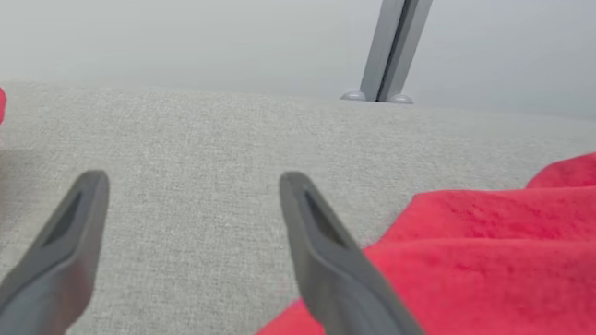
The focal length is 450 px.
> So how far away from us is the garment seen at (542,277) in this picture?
203 mm
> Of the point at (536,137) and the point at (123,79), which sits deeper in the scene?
the point at (123,79)
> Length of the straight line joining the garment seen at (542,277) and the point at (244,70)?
553 mm
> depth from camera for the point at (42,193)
252 mm
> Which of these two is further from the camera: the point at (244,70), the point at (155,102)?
the point at (244,70)
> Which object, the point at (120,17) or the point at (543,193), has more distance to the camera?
the point at (120,17)
